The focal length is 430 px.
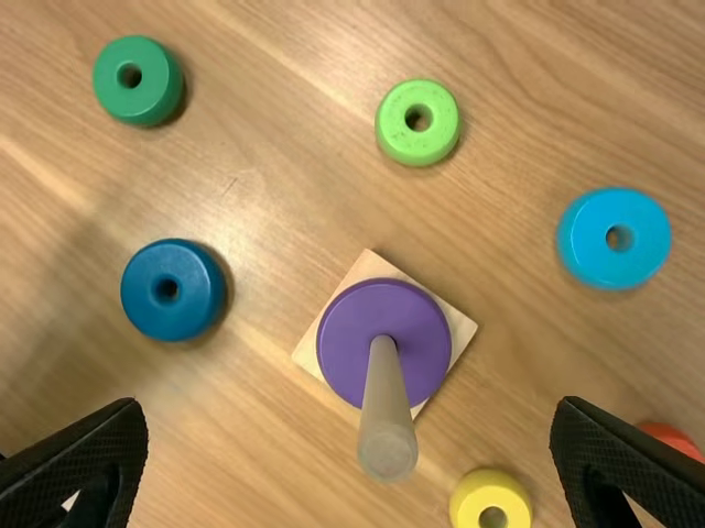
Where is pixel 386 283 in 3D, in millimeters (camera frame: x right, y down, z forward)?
(23, 10, 243)

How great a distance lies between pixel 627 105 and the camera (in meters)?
0.267

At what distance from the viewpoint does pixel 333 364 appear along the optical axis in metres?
0.244

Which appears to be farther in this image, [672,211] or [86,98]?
[86,98]

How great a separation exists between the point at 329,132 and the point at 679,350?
261 mm

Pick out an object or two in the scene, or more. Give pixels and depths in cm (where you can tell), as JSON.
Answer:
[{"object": "purple ring", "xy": [346, 341]}, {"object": "peg", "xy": [384, 414], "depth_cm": 10.8}]

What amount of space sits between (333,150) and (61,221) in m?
0.199

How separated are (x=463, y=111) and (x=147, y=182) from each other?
21.9cm

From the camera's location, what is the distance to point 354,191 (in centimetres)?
28.2

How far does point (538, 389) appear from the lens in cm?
27.1

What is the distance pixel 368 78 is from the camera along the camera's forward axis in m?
0.282

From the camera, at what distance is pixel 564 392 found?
0.885ft

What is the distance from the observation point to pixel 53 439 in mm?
72

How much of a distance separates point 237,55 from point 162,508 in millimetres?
316

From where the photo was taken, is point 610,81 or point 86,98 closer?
point 610,81

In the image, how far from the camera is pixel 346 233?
0.927ft

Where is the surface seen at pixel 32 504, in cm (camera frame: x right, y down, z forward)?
(-4.7, 3.6, 6.4)
